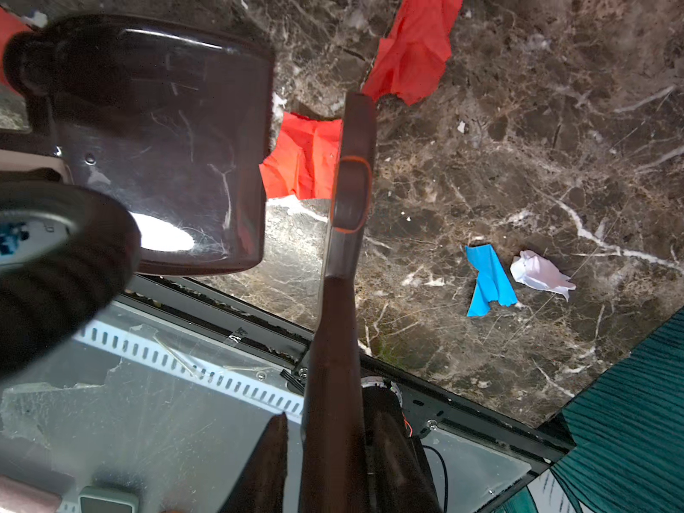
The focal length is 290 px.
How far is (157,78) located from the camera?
0.205 meters

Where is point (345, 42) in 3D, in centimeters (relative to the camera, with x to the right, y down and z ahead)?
(0.2, -14.4, 21.4)

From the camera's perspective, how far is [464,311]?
31.4 cm

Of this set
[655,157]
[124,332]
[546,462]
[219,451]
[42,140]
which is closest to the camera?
[42,140]

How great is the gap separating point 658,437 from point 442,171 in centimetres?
40.0

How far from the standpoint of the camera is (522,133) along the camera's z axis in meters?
0.245

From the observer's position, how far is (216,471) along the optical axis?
1.326ft

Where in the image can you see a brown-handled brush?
(349, 190)

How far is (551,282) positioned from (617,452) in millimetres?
283

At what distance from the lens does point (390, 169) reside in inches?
9.85

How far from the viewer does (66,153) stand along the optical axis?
0.197 m

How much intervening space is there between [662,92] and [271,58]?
0.299 meters

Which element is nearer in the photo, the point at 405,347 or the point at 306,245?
the point at 306,245

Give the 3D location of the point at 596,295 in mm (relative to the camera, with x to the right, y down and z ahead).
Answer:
(264, 39, 313)

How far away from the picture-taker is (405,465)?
0.222ft

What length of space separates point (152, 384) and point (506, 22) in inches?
18.47

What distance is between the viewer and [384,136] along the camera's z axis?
0.240 metres

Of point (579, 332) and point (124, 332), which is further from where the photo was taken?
point (579, 332)
